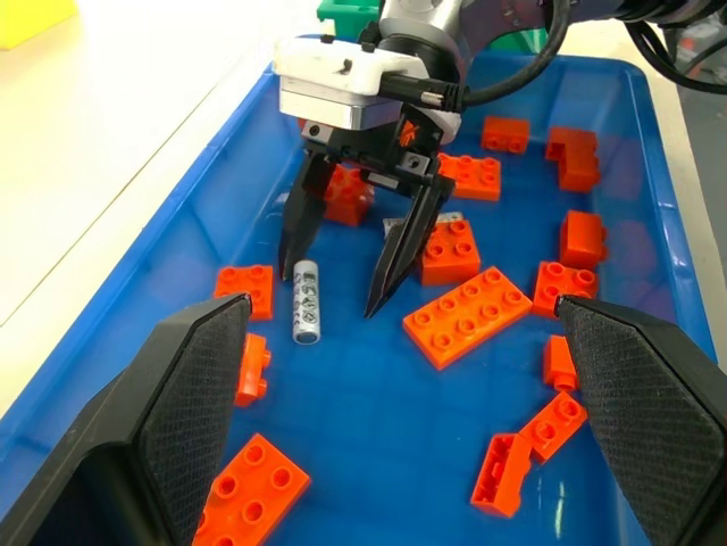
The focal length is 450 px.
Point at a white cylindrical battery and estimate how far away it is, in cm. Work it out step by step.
Location: (307, 302)
Opposite edges: (306, 261), (306, 344)
Size in the image = 344 - 261 = 83 px
Real size ~ 4.5 cm
Depth = focal length * real size / size in the image = 450 * 4.5 / 83 = 24.4 cm
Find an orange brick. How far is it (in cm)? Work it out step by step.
Location: (481, 307)
Opposite edges: (451, 290), (484, 340)
Size in the image = sqrt((484 - 451)**2 + (340 - 290)**2) = 60 px
Real size ~ 3.0 cm
Depth = focal length * real size / size in the image = 450 * 3.0 / 60 = 22.5 cm
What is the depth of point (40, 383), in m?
0.156
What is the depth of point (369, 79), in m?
0.159
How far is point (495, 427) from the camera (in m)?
0.196
